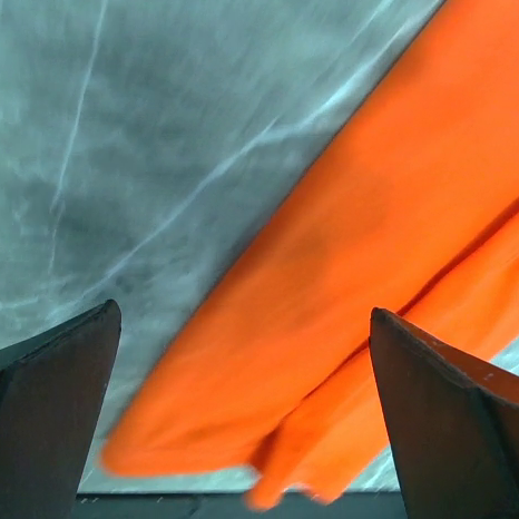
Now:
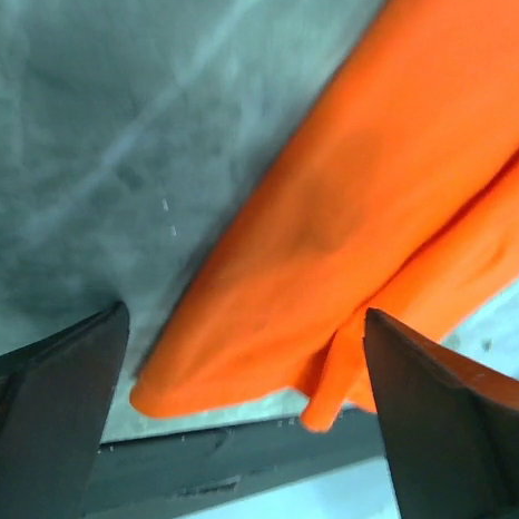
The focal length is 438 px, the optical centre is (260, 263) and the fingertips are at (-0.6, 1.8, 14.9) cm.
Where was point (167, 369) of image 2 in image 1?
[134, 432]
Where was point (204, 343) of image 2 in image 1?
[166, 413]
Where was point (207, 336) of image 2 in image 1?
[169, 407]
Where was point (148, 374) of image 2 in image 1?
[118, 435]
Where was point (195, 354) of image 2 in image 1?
[158, 422]
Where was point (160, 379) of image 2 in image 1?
[127, 440]
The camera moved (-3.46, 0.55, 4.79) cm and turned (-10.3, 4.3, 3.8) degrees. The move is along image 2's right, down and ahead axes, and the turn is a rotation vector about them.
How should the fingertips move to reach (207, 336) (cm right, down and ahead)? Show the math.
In image 1: (169, 407)
Lens distortion: small
Without the rotation = (169, 407) rotated by (10.3, -4.3, -3.8) degrees = (146, 332)
Shift in x = 146 − 207 = -61 px
Pixels from centre = 146 − 260 = -114 px
Depth = (focal length × move right − pixels from centre × move ahead) ÷ shift = (438 × (-3.46) − (-114) × 4.79) ÷ (-61) = (-1515.48 − (-546.06)) ÷ (-61) = -969.42 ÷ (-61) = 15.9 cm
Right of the camera = (x − centre x) × depth ÷ focal length = (207 − 260) × 15.9 ÷ 438 = -1.9 cm
Down from the camera = (y − centre y) × depth ÷ focal length = (336 − 263) × 15.9 ÷ 438 = 2.6 cm
From the fingertips = (right, down, depth) − fingertips = (-1.9, 2.6, 15.9) − (-0.6, 1.8, 14.9) = (-1.3, 0.8, 1.0) cm
Would the fingertips close on that exact spot? maybe
